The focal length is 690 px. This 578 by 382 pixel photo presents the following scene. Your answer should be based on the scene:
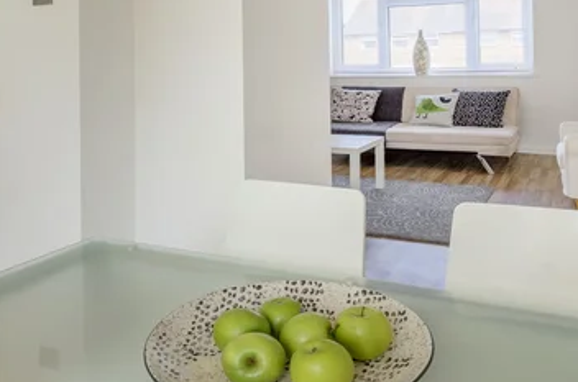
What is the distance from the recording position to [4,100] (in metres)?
2.74

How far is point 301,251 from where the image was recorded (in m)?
1.69

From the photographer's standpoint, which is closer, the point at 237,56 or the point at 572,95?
the point at 237,56

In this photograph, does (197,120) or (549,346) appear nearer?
(549,346)

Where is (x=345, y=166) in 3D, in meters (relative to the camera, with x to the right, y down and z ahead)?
(0.57, -0.25, 7.12)

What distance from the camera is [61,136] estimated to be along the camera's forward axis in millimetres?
2627

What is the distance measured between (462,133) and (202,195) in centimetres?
441

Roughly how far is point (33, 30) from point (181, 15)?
643 mm

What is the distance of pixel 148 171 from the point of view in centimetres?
296

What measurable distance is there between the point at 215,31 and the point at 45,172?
1.03 meters

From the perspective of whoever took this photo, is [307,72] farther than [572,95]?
No

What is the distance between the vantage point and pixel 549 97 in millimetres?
7953

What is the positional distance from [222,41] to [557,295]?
2.19 m

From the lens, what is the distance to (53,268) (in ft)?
4.83

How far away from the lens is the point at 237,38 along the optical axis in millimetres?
3272

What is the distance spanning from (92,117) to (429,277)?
1906 millimetres

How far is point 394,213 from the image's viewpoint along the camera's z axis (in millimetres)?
5030

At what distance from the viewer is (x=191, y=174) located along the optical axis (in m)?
3.14

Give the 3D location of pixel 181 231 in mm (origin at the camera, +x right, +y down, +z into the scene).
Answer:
(-495, 189, 3137)

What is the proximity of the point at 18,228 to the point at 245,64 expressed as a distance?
4.78ft

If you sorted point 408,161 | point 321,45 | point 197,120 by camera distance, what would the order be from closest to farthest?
point 197,120
point 321,45
point 408,161

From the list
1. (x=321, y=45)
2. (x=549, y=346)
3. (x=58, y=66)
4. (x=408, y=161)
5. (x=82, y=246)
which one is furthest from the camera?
(x=408, y=161)

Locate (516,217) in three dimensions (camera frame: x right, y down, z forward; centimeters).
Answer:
(47, 6, 145)
